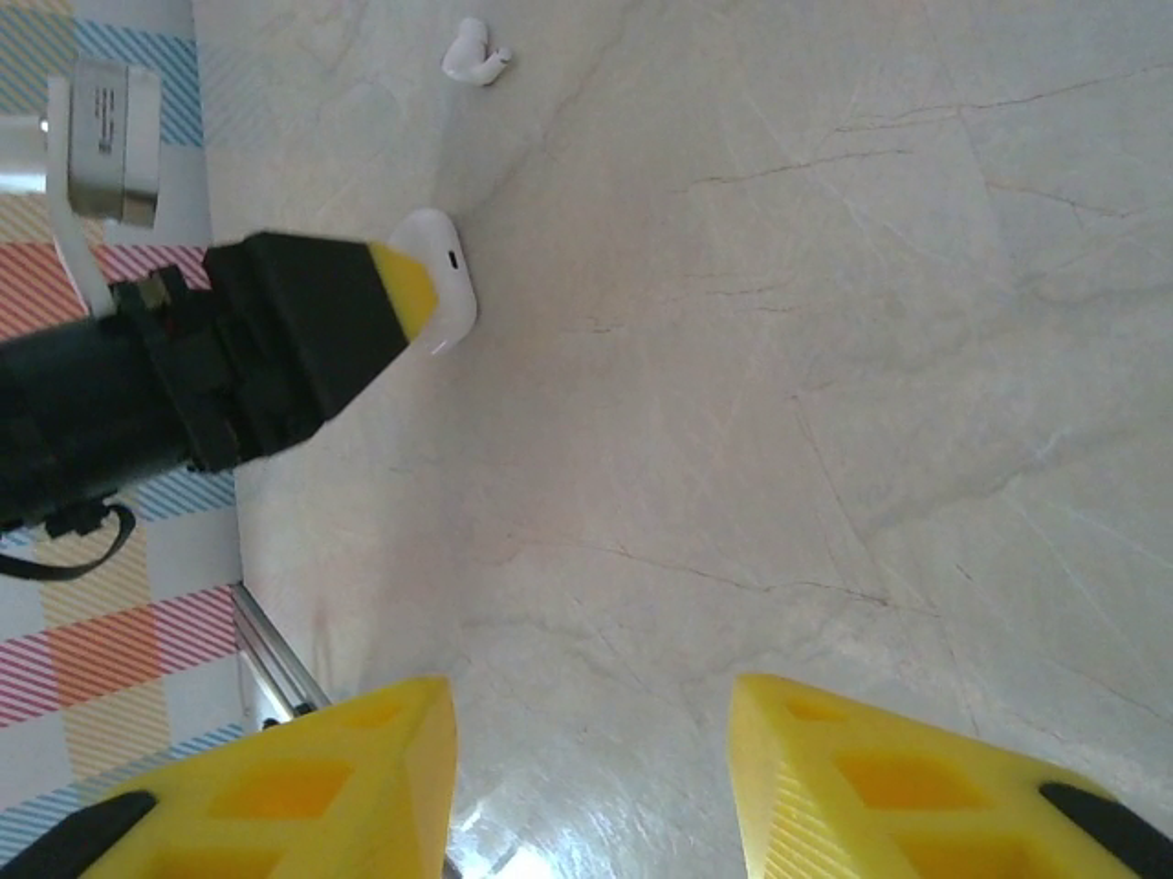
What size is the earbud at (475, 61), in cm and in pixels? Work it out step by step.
Physical span: about 2.0 cm
Edge pixels: (464, 84), (489, 34)
Apparent span = sqrt((489 - 464)^2 + (84 - 34)^2) = 56 px
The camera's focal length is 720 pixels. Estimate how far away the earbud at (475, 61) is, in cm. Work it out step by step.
Depth = focal length * physical span / apparent span = 720 * 2.0 / 56 = 25.7 cm
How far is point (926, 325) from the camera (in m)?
0.166
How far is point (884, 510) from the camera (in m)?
0.181
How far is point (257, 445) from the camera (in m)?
0.226
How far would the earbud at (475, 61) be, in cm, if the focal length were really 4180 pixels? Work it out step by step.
Depth = focal length * physical span / apparent span = 4180 * 2.0 / 56 = 149.3 cm
